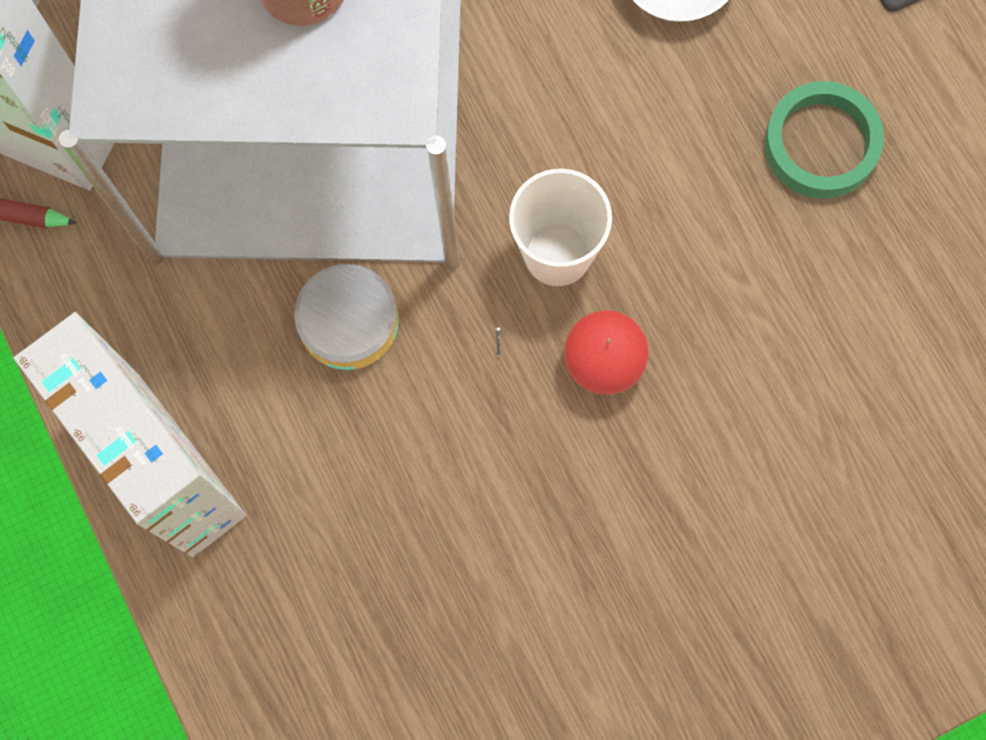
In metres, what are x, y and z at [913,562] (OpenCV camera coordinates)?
(0.345, 0.158, 1.341)

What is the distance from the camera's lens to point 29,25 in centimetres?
119.5

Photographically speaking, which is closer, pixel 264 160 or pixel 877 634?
pixel 877 634

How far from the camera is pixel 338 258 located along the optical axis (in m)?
1.403

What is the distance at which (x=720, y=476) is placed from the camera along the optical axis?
1.360 metres

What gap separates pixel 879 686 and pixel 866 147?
1.504 feet

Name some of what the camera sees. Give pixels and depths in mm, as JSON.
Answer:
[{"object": "cup", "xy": [559, 224], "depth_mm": 1408}]

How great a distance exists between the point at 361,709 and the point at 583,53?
1.967ft

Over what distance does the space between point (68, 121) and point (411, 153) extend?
0.290 m

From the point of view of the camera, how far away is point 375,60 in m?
1.149

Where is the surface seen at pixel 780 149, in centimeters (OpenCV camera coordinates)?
(24.7, -18.9, 140.0)

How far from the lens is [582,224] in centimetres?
138.9

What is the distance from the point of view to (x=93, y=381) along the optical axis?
3.864 ft

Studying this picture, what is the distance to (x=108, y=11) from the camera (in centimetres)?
116.1

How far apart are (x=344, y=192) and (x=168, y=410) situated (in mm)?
241

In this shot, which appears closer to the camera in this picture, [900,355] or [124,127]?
[124,127]

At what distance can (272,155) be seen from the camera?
142.4cm

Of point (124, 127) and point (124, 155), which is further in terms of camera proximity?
point (124, 155)
